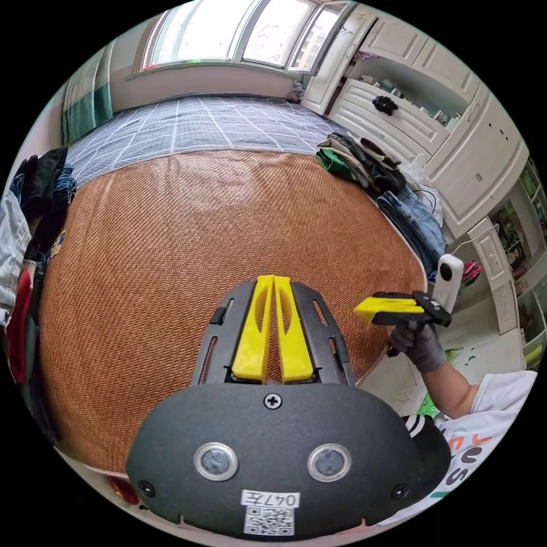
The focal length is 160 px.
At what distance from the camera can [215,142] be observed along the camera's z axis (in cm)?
132.7

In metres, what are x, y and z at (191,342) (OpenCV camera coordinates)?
(-0.333, 0.252, 0.559)

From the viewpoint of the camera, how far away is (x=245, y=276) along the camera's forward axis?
29.81 inches

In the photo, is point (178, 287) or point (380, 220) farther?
point (380, 220)

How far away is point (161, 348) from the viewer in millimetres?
506

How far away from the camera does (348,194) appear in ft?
4.855

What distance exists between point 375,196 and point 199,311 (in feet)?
7.176

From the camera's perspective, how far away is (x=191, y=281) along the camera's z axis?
0.666 metres

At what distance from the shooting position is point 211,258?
745mm

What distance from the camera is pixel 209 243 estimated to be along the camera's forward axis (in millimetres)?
776

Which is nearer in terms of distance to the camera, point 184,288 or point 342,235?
point 184,288

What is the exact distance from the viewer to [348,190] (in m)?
1.519

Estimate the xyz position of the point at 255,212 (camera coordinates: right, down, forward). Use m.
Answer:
(-0.127, -0.421, 0.965)

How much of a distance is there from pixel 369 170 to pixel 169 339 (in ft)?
7.953

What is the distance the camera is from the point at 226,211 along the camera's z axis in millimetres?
904

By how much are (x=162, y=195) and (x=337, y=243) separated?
124.7 cm

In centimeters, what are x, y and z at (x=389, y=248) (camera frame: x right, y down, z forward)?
(107.7, -28.9, 128.1)

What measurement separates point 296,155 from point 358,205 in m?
0.943

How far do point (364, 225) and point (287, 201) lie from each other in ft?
2.499

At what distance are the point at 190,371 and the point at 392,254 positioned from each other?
170.1 cm

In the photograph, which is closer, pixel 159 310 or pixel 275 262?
pixel 159 310

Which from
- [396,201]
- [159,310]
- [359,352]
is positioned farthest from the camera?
[396,201]

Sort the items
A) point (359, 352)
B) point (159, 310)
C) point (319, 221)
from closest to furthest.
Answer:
point (159, 310), point (359, 352), point (319, 221)
